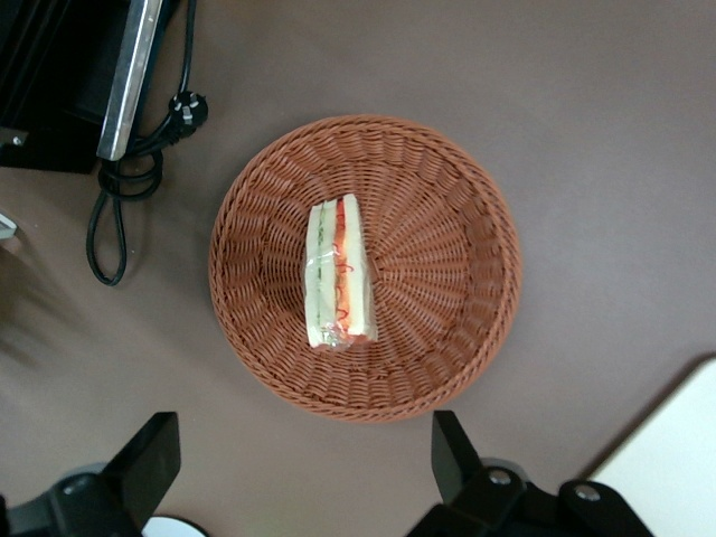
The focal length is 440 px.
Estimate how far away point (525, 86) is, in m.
0.418
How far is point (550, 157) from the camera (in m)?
0.426
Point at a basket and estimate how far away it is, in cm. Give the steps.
Pixel: (448, 256)
Endpoints: (209, 268), (520, 268)
Span in the image = 520 - 209 = 311 px
Real span ≈ 29.3 cm
Depth = focal length · real span / span in the image = 440 · 29.3 / 311 = 41.5 cm
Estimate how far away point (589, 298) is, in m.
0.444
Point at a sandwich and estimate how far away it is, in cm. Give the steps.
Pixel: (339, 273)
Endpoints: (303, 275), (368, 268)
Span in the image = √((368 - 303)² + (275 - 268)²) = 65 px
Real span ≈ 5.7 cm
Depth = focal length · real span / span in the image = 440 · 5.7 / 65 = 38.6 cm
